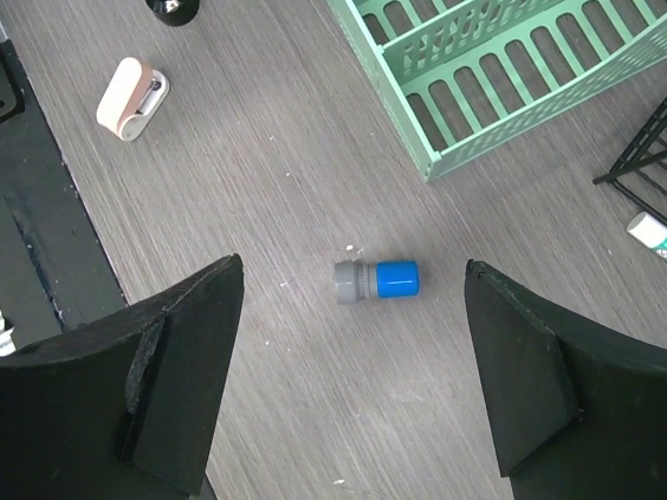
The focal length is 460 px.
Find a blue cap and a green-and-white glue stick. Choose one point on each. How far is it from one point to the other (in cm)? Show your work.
Blue cap: at (396, 276), depth ≈ 34.9 cm
Green-and-white glue stick: at (646, 228), depth ≈ 34.4 cm
Offset across the image ≈ 19.0 cm
Depth offset = 34.9 − 34.4 = 0.5 cm
Straight-line distance = √(offset across the image² + depth offset²) = √(19.0² + 0.5²) = 19.0 cm
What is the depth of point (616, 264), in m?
0.36
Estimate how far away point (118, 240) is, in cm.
39.7
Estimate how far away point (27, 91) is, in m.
0.42
